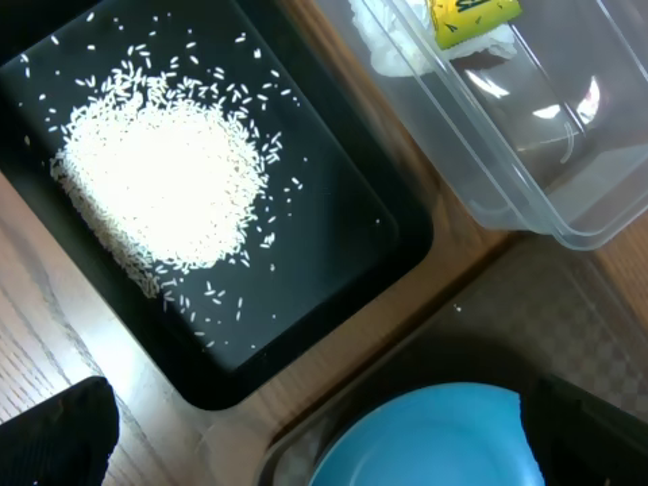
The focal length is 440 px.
Is the point at (x=350, y=342) out past 8.6 inches from the camera?
=> yes
Given 20 inches, is the dark-blue dish near (x=435, y=439) nearer the camera than that?
=> yes
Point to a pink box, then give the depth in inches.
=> no pink box visible
Locate the black tray with one point.
=> (x=340, y=292)
Depth reading at the scale near (x=298, y=255)?
=> scale not found
distance camera the point at (x=304, y=416)
=> about 11.9 inches
